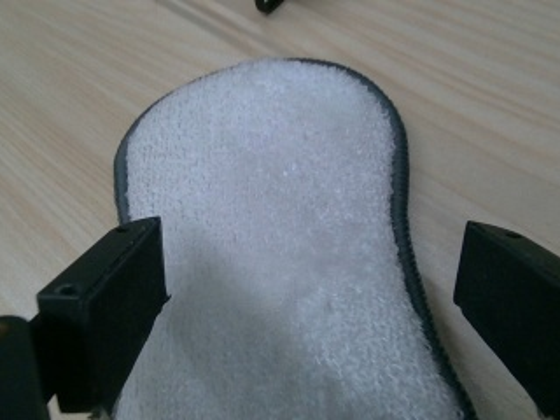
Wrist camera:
How far is the spot at pixel 39,91 from me, looking through this camera?
(A) 25.2 cm (B) 16.4 cm

(B) 16.4 cm

How far is the spot at pixel 39,91 to the spot at pixel 520,177?
(A) 19.4 cm (B) 9.2 cm

(A) 19.4 cm

Figure out the depth difference between the spot at pixel 25,67 and the closer spot at pixel 151,228
(A) 8.5 cm (B) 13.8 cm

(A) 8.5 cm

Need the camera-distance difference: the spot at pixel 520,177 minus the spot at pixel 492,338.
(A) 7.4 cm (B) 4.7 cm (C) 18.4 cm (D) 11.7 cm

(B) 4.7 cm

Does the gap between the lens and the spot at pixel 252,144 exceed 22 cm?
(A) No (B) Yes

(A) No

Depth to the spot at pixel 392,188, please.
(A) 22.2 cm (B) 7.3 cm (C) 12.8 cm

(C) 12.8 cm

